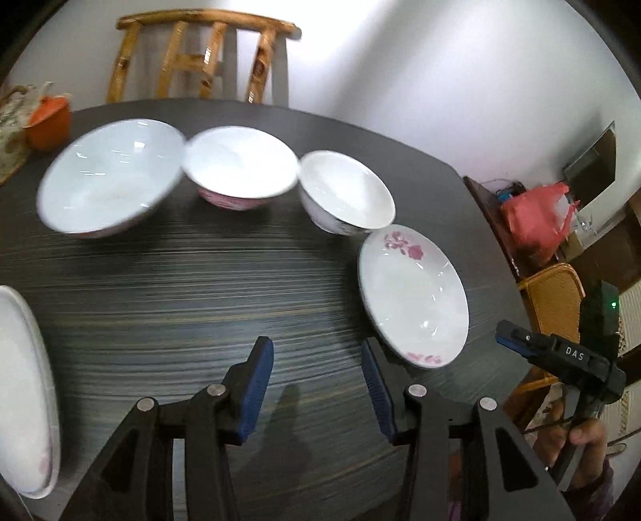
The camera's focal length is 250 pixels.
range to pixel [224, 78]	40 cm.
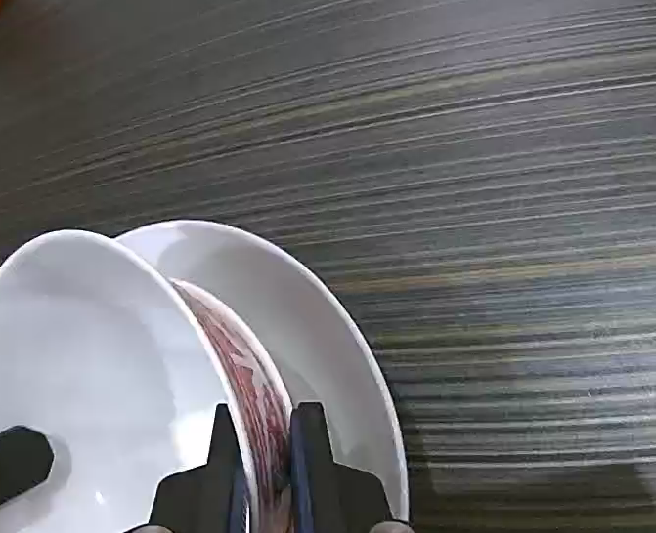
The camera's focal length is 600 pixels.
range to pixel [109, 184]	28 cm.
